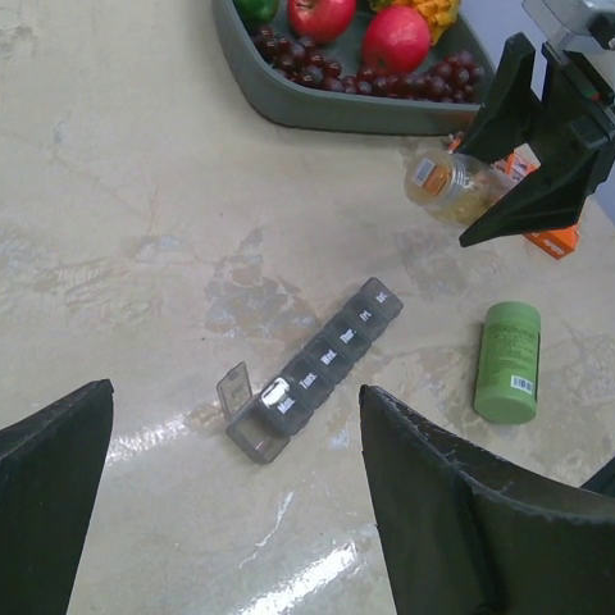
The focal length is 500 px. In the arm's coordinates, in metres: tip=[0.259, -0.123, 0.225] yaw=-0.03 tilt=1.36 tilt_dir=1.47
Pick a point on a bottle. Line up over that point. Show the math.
Bottle: pixel (505, 400)
Where the gripper would land: (143, 498)
Offset right in the image ≈ 0.290 m
Offset up in the image ≈ 0.085 m
Image right, in the arm's axes = (cos(yaw), sin(yaw)) = (cos(-0.03), sin(-0.03)) = (1.000, -0.030)
Image up, in the arm's axes = (-sin(yaw), cos(yaw)) = (0.030, 1.000)
Move = offset right · image right + offset up · image up = 0.290 · (1.000, -0.030) + 0.085 · (0.030, 1.000) = (0.293, 0.076) m
Target = tip + move = (0.259, -0.123) + (0.293, 0.076) = (0.552, -0.047) m
Distance to move = √(0.293² + 0.076²) = 0.303 m
Lined up already (within 0.02 m)? 0.303 ≥ 0.02, so no
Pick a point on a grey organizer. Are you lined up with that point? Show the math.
Grey organizer: pixel (295, 105)
Where the gripper would land: (143, 498)
Offset right in the image ≈ 0.103 m
Offset up in the image ≈ 0.361 m
Image right, in the arm's axes = (cos(yaw), sin(yaw)) = (cos(-0.03), sin(-0.03)) = (1.000, -0.030)
Image up, in the arm's axes = (-sin(yaw), cos(yaw)) = (0.030, 1.000)
Move = offset right · image right + offset up · image up = 0.103 · (1.000, -0.030) + 0.361 · (0.030, 1.000) = (0.114, 0.358) m
Target = tip + move = (0.259, -0.123) + (0.114, 0.358) = (0.373, 0.235) m
Distance to move = √(0.114² + 0.358²) = 0.376 m
Lined up (within 0.02 m)? 0.376 ≥ 0.02, so no
